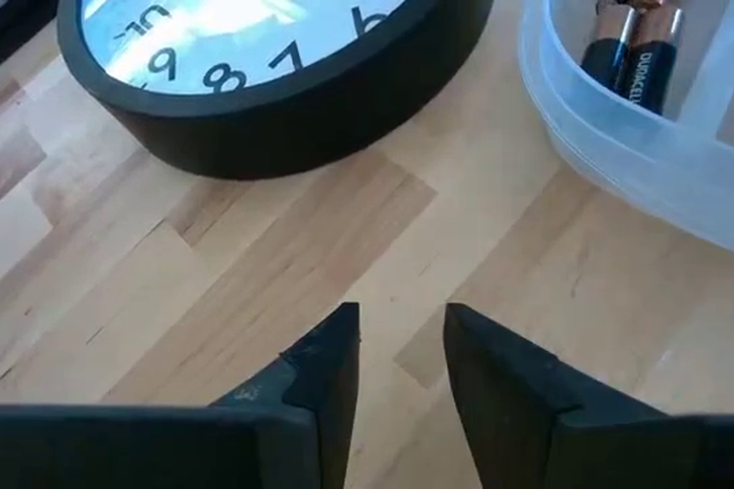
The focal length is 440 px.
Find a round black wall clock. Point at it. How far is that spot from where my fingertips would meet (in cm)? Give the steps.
Where the fingertips would meet: pixel (391, 324), depth ≈ 11.0 cm
Round black wall clock: pixel (254, 87), depth ≈ 15.0 cm
Ahead = object depth − fingertip depth = 15.0 − 11.0 = 4.0 cm
Right of the fingertips ≈ -4.3 cm
Down from the fingertips ≈ -7.4 cm
Straight-line distance = √(ahead² + right² + down²) = √(4.0² + (-4.3)² + (-7.4)²) = 9.4 cm
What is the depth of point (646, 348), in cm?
12.5
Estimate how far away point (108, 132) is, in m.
0.22
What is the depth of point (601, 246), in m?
0.14
